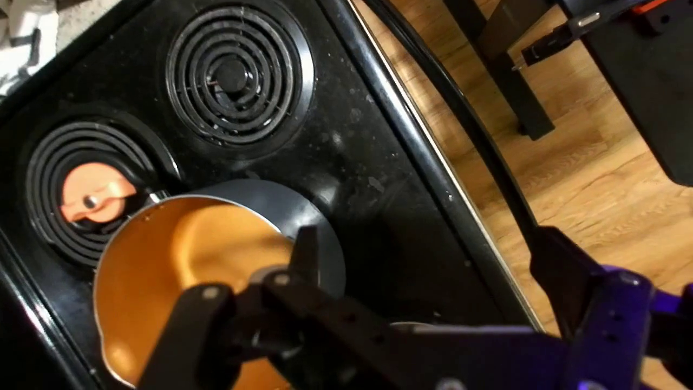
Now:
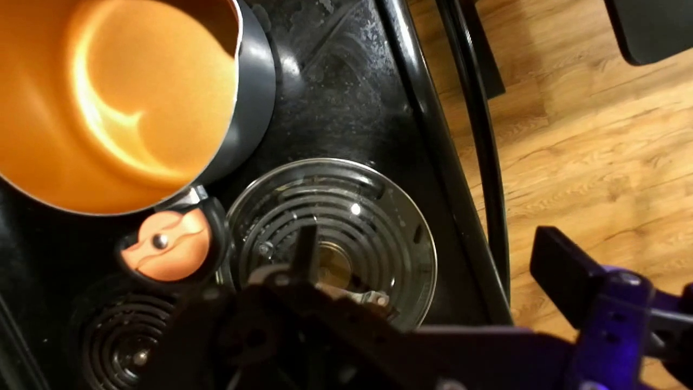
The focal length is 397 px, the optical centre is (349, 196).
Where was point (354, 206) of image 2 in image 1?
hidden
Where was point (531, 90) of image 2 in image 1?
[582, 117]
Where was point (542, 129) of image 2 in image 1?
[602, 154]
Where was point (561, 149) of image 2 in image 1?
[627, 171]
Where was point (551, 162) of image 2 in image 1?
[618, 186]
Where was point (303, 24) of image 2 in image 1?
[359, 203]
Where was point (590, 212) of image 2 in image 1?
[673, 229]
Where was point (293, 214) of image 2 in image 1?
hidden
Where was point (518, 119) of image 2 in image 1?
[574, 149]
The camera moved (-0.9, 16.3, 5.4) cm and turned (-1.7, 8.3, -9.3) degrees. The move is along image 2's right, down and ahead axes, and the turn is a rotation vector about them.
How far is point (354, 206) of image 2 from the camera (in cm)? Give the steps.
Match in image 1: hidden, so can't triangulate
Depth ≈ 41.9 cm
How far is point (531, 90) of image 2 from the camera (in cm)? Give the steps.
Match in image 1: (582, 117)
Lens distortion: small
Without the rotation = (582, 117) rotated by (1.7, -8.3, 9.3) degrees = (521, 143)
Disparity in y = 143 − 90 = 53 px
Pixels from centre = 143 − 196 = -53 px
Depth = (focal length × move down − pixels from centre × move ahead) ÷ disparity = (397 × 16.3 − (-53) × 5.4) ÷ 53 = (6471.1 − (-286.2)) ÷ 53 = 6757.3 ÷ 53 = 127.5 cm
